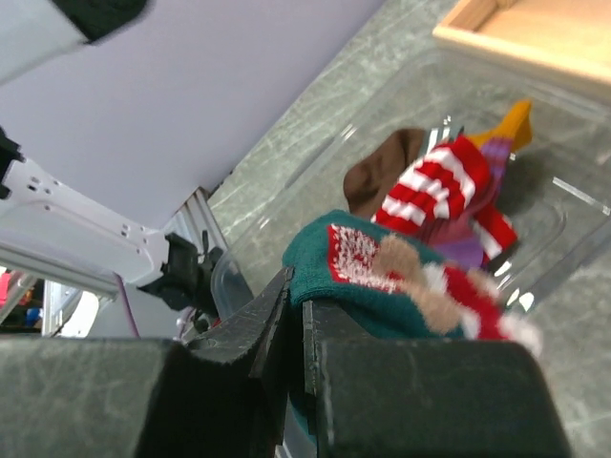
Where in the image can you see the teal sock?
(382, 277)

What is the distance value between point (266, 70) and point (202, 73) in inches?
4.89

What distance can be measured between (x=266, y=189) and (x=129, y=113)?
0.281 metres

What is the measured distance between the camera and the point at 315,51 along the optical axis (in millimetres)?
753

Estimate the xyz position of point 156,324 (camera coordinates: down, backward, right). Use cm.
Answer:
(18.3, -69.9, -29.3)

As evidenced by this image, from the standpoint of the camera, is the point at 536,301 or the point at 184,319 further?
the point at 184,319

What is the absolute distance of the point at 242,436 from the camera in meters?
0.067

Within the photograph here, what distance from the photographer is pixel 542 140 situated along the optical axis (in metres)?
0.416

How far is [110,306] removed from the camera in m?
0.834

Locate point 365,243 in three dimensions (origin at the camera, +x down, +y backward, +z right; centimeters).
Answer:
(0.6, -13.8, 1.9)

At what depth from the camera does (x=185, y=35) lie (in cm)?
63.6

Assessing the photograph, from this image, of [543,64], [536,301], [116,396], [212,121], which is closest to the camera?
[116,396]

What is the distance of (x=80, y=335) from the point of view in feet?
2.819

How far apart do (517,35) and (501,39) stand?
20mm

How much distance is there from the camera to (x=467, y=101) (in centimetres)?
49.9

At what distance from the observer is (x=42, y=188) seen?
0.371 meters

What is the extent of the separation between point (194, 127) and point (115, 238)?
0.371m

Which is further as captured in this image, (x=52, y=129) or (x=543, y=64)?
(x=52, y=129)
